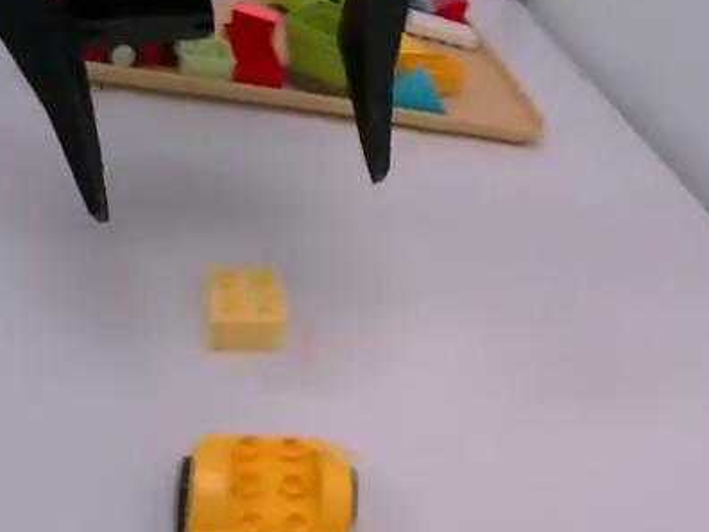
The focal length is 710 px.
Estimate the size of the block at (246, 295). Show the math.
True span: about 4.0 cm
Edges: (246, 266), (246, 350)
Apparent span = 350 - 266 = 84 px
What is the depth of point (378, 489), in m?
0.287
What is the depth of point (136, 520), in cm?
24.6
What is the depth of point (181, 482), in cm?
23.7
